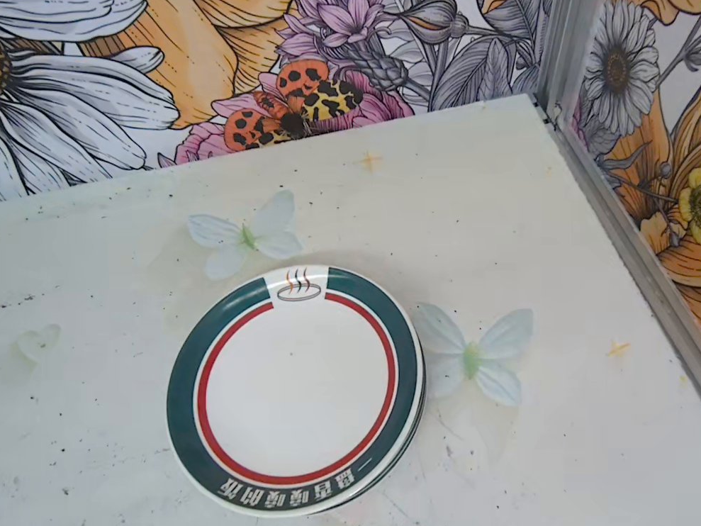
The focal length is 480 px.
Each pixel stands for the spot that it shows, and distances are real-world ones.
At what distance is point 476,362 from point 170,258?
11.74 inches

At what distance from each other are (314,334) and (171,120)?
0.926ft

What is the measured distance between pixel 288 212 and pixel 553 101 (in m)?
0.340

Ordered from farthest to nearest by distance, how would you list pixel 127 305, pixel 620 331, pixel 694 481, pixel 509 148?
1. pixel 509 148
2. pixel 127 305
3. pixel 620 331
4. pixel 694 481

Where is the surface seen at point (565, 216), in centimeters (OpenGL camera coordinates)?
(21.2, 4.2, -44.4)

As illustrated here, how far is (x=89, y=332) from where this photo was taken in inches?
17.74

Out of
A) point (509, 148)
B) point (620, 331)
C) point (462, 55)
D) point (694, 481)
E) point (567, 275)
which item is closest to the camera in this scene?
point (694, 481)

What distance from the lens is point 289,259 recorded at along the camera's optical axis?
0.462 meters

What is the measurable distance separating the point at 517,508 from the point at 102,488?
301 mm

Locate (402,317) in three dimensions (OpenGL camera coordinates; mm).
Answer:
(41, -41, -362)

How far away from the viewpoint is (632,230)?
0.477 m

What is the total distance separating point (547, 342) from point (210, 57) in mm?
394

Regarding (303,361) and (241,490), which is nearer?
(241,490)

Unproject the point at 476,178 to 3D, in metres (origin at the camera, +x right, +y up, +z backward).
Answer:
(0.133, 0.080, -0.487)

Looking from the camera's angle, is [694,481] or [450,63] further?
[450,63]

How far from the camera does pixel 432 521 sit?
316mm

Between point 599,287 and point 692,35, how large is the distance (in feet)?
0.680

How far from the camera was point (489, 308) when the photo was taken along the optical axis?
15.79 inches

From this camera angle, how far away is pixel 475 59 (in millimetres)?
541

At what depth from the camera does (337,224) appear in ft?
1.568

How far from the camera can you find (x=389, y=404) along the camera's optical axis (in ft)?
1.094

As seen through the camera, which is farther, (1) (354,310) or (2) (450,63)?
(2) (450,63)

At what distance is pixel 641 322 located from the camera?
371mm
